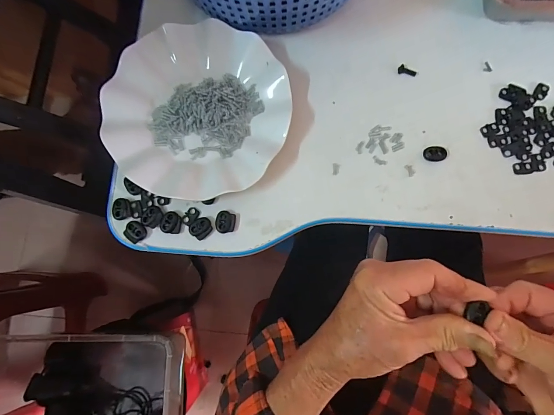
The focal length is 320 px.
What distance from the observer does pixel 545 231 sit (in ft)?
0.983

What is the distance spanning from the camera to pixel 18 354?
98.6cm

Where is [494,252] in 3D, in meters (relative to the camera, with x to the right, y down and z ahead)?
(0.536, 0.112, 0.793)

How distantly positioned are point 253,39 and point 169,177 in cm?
16.4

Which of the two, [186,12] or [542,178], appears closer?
[542,178]

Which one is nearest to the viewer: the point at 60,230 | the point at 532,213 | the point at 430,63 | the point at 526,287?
the point at 526,287

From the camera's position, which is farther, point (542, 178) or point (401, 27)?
point (401, 27)

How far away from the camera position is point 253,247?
308 mm

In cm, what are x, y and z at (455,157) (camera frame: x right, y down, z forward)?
(17.5, -5.0, 31.5)

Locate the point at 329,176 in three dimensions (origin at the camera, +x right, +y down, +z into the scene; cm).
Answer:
(5.2, -3.1, 31.8)

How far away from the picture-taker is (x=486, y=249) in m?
0.799

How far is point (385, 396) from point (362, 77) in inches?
13.97

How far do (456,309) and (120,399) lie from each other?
1.991 feet

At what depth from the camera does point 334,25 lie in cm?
35.2

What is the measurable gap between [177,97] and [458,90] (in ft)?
0.946

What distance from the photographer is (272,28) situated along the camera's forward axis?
328 millimetres

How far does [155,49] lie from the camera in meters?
0.332

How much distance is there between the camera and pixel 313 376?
0.806 feet

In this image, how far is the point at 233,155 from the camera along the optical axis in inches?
12.43

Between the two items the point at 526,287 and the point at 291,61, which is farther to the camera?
the point at 291,61

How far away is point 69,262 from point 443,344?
1.094 meters

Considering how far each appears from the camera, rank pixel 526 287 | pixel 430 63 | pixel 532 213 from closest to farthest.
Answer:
pixel 526 287, pixel 532 213, pixel 430 63

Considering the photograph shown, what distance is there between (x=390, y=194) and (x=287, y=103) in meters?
0.134
